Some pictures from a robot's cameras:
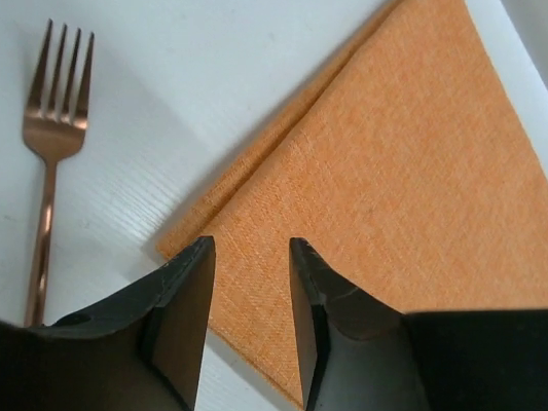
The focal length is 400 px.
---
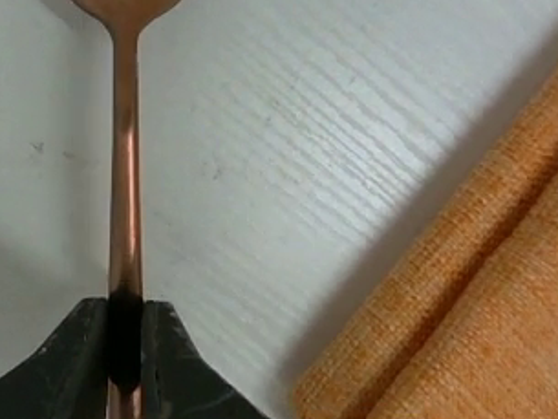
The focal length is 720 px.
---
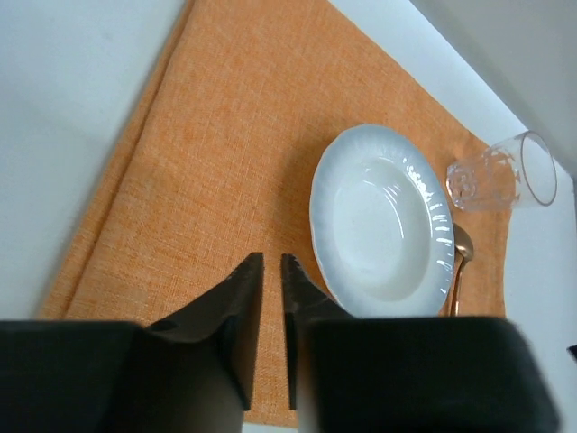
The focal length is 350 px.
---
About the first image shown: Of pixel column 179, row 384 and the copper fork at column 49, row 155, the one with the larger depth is the copper fork at column 49, row 155.
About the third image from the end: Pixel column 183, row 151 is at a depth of 22.1 cm.
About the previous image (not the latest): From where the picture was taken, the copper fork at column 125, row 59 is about 14.3 cm away.
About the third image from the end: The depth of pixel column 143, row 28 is 21.4 cm.
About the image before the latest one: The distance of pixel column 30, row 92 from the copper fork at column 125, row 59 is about 2.3 cm.
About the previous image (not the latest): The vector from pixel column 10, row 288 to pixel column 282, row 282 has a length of 6.1 cm.
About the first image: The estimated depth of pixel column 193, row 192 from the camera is 22.3 cm.
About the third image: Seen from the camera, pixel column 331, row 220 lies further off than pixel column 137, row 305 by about 6.3 cm.
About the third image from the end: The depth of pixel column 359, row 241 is 28.1 cm.
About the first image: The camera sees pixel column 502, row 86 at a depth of 40.1 cm.
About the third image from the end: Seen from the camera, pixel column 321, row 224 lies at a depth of 26.1 cm.
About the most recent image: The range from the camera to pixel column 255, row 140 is 26.8 cm.
